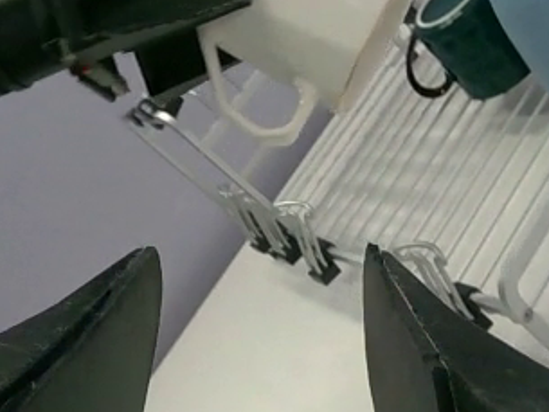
depth reading for the dark teal mug at (465,35): 0.58 meters
straight-line distance the dark teal mug at (465,35) to the surface at (377,31): 0.28 meters
range to the surface at (513,391): 0.08 meters
farther of the surface at (168,72) and the surface at (337,396): the surface at (337,396)
more remote of the surface at (161,139) and the surface at (377,31): the surface at (161,139)
